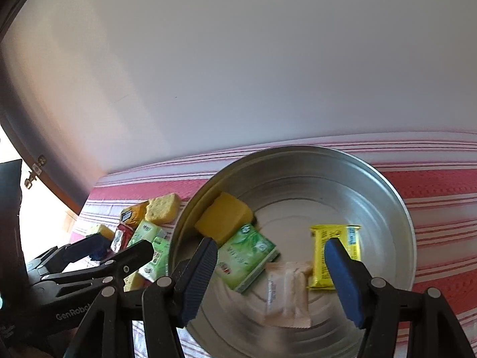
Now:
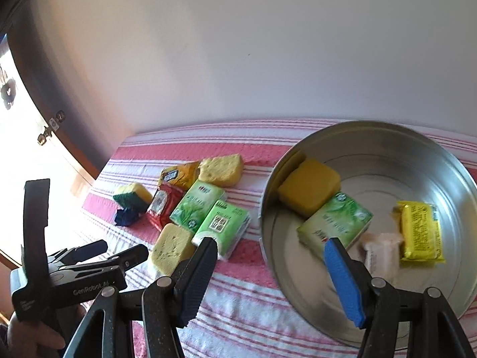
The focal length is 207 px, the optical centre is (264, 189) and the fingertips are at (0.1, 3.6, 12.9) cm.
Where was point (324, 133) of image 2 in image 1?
[234, 166]
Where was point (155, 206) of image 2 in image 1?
[115, 244]
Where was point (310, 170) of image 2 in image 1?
[222, 205]
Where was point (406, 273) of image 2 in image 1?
[316, 301]
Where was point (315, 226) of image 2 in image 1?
[220, 258]
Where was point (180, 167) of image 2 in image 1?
[134, 208]
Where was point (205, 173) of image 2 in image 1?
[149, 213]
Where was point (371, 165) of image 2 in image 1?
[289, 189]
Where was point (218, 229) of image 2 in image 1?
[154, 262]
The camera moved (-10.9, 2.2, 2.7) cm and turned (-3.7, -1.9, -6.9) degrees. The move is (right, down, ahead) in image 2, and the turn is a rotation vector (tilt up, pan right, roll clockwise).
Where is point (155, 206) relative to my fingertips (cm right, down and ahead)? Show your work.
In image 1: (115, 244)
Lens distortion: too large to triangulate
Depth ≈ 29.2 cm
Right of the camera ≈ -17.2 cm
Down from the camera ≈ 2.8 cm
From the fingertips = (right, down, depth) - fingertips = (-17.2, 2.8, 29.2) - (0.1, 3.6, 12.9) = (-17.3, -0.8, 16.3) cm
Would the fingertips close on that exact spot? no
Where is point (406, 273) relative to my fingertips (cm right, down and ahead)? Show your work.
In image 1: (316, 301)
Lens distortion: too large to triangulate
Depth ≈ 17.8 cm
Right of the camera ≈ 16.1 cm
Down from the camera ≈ 9.6 cm
From the fingertips = (right, down, depth) - fingertips = (16.1, 9.6, 17.8) - (0.1, 3.6, 12.9) = (16.0, 6.0, 4.9) cm
Would the fingertips close on that exact spot? no
